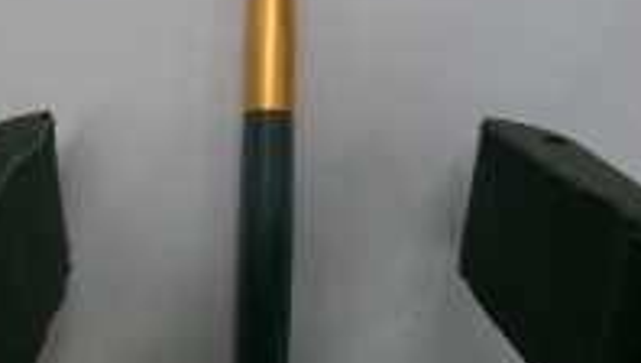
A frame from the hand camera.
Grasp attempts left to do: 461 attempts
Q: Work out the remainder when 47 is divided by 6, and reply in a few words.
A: The remainder is 5
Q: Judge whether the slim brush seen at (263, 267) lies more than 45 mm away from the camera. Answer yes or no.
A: Yes.
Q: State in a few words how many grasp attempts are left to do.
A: 461 attempts
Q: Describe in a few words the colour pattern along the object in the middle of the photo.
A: gold section above, dark section below
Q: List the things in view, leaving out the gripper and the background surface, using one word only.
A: Stick
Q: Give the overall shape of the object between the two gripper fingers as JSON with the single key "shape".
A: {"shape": "cylinder"}
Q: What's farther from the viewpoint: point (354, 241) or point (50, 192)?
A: The more distant is point (354, 241).
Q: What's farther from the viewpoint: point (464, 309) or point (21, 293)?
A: Point (464, 309) is the farther one.
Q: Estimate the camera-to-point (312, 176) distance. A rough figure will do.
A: I'd estimate 111 mm.
